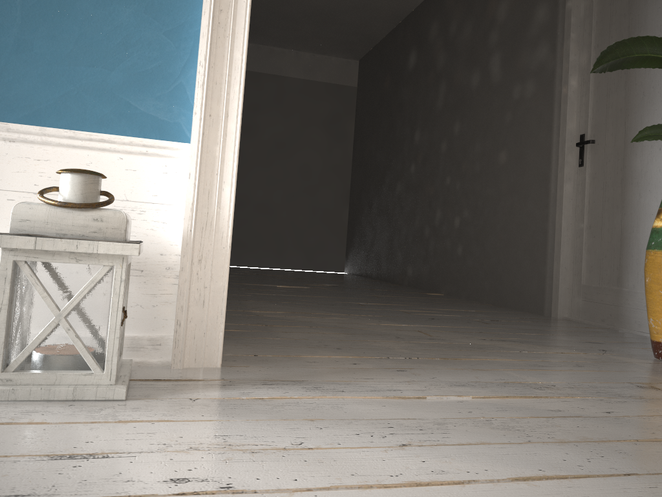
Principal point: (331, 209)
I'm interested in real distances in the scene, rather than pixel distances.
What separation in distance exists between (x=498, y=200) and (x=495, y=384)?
2915 millimetres

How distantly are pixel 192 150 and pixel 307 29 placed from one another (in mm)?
5928

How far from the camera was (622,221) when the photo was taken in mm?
3279

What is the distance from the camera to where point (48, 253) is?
3.82ft

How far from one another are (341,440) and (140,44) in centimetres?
114

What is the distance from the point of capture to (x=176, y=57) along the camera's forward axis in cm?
157

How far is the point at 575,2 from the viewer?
3.76m

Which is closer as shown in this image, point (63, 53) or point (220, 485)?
point (220, 485)

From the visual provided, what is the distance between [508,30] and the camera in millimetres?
4386

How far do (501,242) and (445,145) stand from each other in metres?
1.33

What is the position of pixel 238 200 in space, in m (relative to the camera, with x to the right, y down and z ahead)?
(-1.22, -0.11, 7.58)

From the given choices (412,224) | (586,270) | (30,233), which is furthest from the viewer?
(412,224)

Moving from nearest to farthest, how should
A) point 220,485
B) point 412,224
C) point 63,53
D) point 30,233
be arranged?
1. point 220,485
2. point 30,233
3. point 63,53
4. point 412,224

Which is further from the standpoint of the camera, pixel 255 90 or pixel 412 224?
pixel 255 90

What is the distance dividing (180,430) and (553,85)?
3.49 meters

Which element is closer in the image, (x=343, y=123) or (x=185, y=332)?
(x=185, y=332)

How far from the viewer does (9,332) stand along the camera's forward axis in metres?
1.16

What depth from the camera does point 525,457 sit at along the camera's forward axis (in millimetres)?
1005

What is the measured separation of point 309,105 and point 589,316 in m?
5.24

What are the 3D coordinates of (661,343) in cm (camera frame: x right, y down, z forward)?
(126, 51, 218)

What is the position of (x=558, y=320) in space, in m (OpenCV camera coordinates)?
(1.39, 0.68, 3.50)

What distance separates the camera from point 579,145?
11.8 ft

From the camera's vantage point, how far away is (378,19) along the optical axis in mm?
6600
